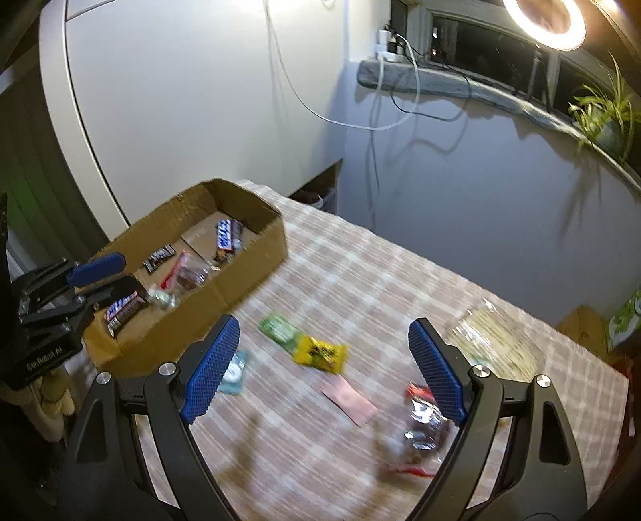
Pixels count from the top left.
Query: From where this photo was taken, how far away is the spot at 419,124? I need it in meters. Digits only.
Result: 0.540
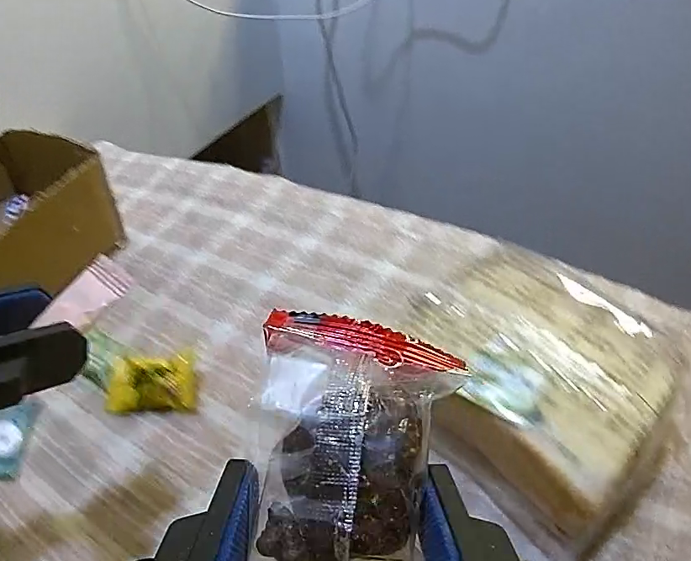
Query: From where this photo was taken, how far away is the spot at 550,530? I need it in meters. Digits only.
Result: 0.166
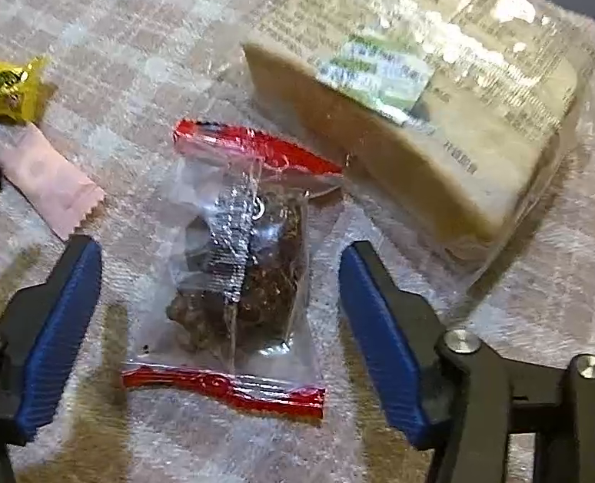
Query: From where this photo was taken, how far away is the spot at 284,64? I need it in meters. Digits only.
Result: 0.141
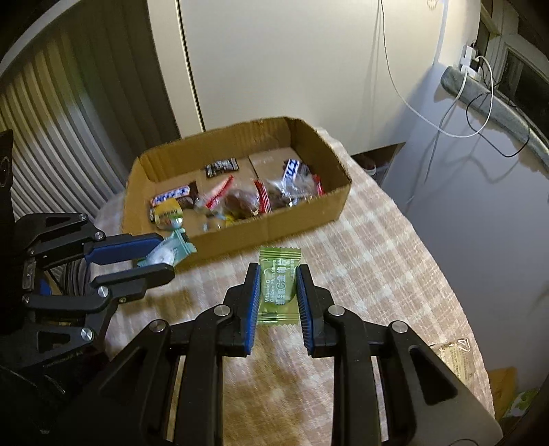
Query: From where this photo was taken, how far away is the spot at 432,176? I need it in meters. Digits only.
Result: 0.541
